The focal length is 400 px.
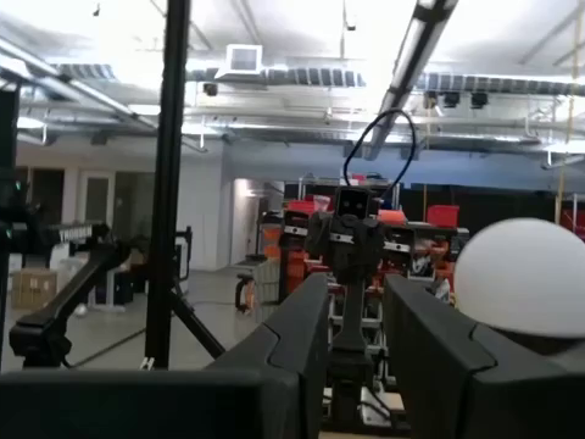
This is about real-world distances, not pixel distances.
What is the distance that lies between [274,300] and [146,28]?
8.915 feet

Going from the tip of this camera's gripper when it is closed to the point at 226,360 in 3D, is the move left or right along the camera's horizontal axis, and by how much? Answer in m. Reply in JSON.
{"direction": "left", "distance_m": 0.027}

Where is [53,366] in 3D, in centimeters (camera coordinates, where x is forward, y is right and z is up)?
(76.2, -45.2, -27.8)

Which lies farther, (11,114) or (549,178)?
(549,178)

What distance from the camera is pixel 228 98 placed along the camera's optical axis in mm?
4822

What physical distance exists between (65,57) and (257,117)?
209.7 centimetres

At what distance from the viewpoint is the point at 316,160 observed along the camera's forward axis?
5320 millimetres

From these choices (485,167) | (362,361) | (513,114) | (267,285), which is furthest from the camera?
(485,167)

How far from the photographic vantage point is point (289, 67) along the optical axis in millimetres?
3819

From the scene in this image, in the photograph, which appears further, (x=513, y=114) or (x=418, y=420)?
(x=513, y=114)

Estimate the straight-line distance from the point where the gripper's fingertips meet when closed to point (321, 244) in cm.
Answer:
40.5

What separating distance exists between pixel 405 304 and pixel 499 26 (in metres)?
3.88

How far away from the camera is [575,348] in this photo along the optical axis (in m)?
0.49

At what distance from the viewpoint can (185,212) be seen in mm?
5623

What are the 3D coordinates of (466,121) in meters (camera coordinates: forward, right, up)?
(4.536, 2.068, 1.165)

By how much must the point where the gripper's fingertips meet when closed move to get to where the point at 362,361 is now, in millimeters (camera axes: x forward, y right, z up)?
(585, 109, -235)

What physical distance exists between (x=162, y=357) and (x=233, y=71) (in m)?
3.49

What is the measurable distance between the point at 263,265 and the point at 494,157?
3.55 metres

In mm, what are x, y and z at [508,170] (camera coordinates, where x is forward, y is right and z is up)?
(4819, 2757, 628)

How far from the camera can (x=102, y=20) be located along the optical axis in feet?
11.73

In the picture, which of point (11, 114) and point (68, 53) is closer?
point (11, 114)

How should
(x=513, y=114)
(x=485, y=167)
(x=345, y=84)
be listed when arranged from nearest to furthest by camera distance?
(x=345, y=84), (x=513, y=114), (x=485, y=167)

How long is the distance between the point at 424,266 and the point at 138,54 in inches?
137.43

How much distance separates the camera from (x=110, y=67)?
408.1 cm

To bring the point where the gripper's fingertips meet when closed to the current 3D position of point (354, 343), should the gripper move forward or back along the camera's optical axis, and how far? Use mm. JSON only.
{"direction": "forward", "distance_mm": 601}

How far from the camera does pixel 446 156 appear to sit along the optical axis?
196.78 inches

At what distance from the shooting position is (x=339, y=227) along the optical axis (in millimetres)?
524
